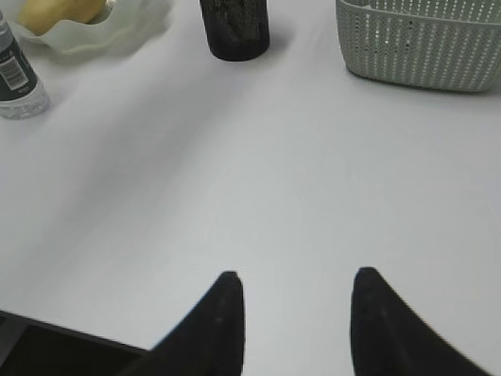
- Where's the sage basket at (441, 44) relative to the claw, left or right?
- right
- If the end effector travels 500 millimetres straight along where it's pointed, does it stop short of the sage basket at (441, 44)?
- no
